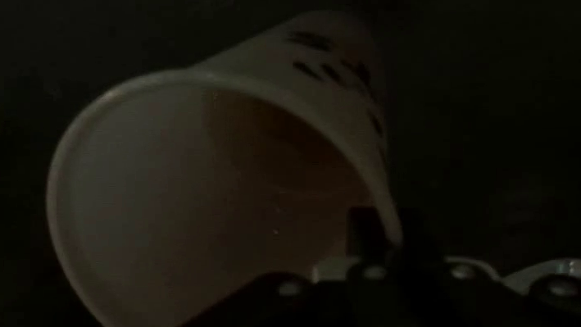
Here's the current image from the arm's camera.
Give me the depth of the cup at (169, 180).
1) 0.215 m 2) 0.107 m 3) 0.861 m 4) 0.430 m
1
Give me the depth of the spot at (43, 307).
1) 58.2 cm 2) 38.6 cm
1
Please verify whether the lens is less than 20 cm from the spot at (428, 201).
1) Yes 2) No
2
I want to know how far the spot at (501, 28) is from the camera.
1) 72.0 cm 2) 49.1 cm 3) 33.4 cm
3
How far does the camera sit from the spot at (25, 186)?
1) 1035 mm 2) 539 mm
2
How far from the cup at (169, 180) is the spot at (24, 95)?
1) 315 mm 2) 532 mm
1
